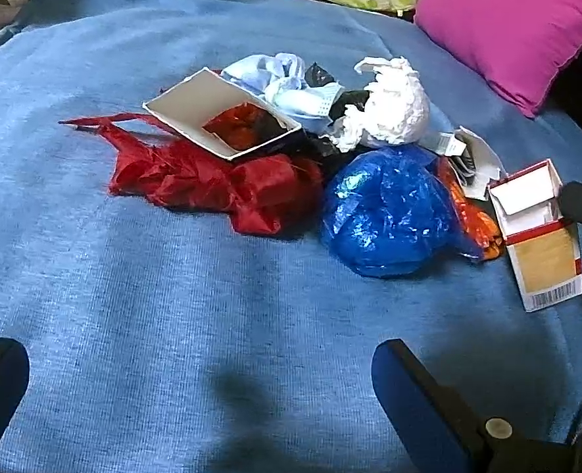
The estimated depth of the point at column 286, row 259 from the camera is 0.229 m.
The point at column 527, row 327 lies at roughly 0.230 m from the camera.
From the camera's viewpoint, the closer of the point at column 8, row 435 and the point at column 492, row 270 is the point at column 8, row 435.
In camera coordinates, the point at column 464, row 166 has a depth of 0.241 m.
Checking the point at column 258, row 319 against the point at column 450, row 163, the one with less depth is the point at column 258, row 319.
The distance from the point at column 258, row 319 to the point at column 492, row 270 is 0.169 m.
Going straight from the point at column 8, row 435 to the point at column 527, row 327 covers 0.297 m.
